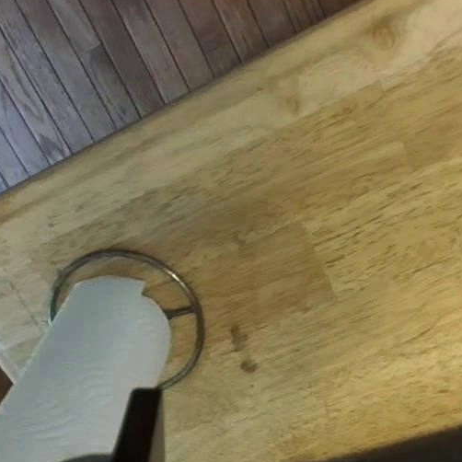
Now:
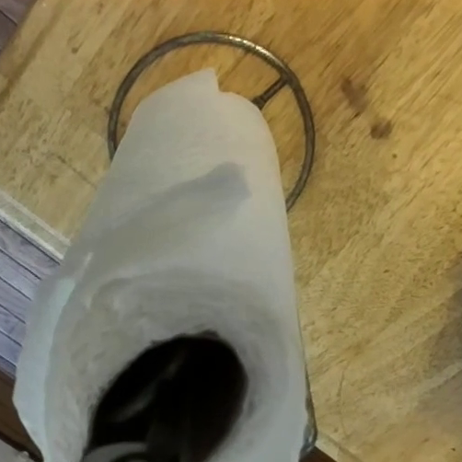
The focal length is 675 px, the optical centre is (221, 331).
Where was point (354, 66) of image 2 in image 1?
[244, 321]
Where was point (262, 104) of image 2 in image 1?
[171, 316]
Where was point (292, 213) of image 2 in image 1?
[168, 391]
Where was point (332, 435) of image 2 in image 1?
out of view
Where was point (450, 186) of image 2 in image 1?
[283, 420]
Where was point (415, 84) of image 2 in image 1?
[281, 349]
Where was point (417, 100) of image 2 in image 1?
[279, 360]
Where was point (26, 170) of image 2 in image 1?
out of view
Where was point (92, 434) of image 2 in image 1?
out of view
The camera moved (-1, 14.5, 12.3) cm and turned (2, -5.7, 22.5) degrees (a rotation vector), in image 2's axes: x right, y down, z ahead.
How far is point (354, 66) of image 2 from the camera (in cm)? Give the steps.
In image 1: (244, 321)
Lens distortion: small
Corrected for the turn = (244, 321) rotated by (-2, 5.7, -22.5) degrees = (309, 323)
Disparity in y = 323 - 66 = 257 px
Pixels from centre = 323 - 331 = -8 px
Depth = (focal length · move down - pixels from centre · move ahead) / disparity = (675 · 14.5 - (-8) · 12.3) / 257 = (9787.5 - (-98.4)) / 257 = 9885.9 / 257 = 38.5 cm
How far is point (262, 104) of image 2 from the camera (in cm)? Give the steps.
In image 1: (171, 316)
Lens distortion: small
Corrected for the turn = (171, 316) rotated by (-2, 5.7, -22.5) degrees = (239, 346)
Disparity in y = 346 - 104 = 242 px
Pixels from centre = 346 - 331 = 15 px
Depth = (focal length · move down - pixels from centre · move ahead) / disparity = (675 · 14.5 - 15 · 12.3) / 242 = (9787.5 - 184.5) / 242 = 9603 / 242 = 39.7 cm
